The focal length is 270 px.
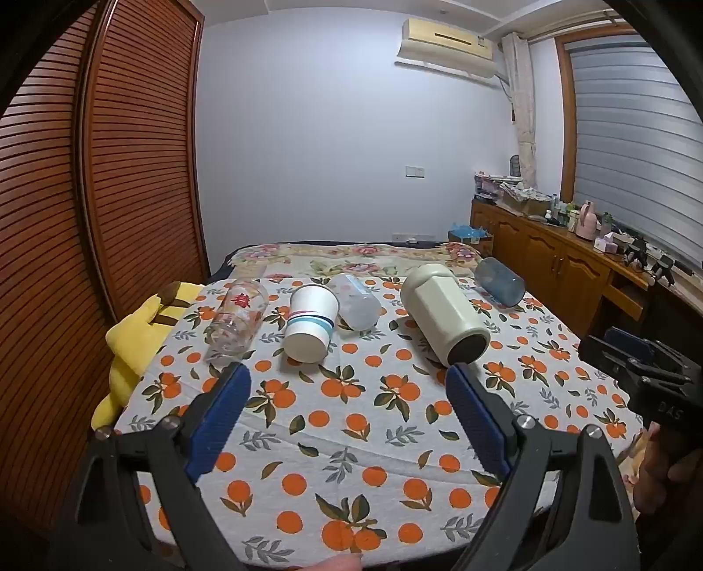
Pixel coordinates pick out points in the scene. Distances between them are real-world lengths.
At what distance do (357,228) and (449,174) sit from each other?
3.184ft

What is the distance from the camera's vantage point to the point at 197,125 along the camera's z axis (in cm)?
167.9

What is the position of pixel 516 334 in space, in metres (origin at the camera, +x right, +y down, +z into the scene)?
(0.269, 0.068, 0.373)

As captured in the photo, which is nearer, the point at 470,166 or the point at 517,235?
the point at 517,235

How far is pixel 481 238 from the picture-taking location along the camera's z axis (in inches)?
74.91

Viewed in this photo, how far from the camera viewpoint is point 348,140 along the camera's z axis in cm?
192.8

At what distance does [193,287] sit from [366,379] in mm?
563

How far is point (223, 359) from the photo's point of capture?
1.023 feet

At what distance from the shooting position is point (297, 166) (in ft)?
6.510

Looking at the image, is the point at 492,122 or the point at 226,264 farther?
the point at 492,122

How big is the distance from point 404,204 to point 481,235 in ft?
2.327

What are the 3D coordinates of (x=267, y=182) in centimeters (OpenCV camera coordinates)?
(-67.3, -89.3, 201.3)

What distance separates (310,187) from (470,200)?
1453 mm

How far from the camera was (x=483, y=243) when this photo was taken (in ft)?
6.248

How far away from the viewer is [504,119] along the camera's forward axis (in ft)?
6.131

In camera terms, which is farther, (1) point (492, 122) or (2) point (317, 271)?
(1) point (492, 122)

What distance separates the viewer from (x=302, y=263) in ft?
4.213

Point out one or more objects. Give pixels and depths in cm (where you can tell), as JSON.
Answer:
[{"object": "frosted plastic cup", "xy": [357, 303], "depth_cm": 36.3}, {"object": "bed", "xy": [352, 422], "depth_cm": 24.3}, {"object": "yellow plush toy", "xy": [132, 343], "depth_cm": 40.8}, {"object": "clear glass", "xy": [235, 323]}, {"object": "white paper cup", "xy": [311, 324], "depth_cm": 30.3}]
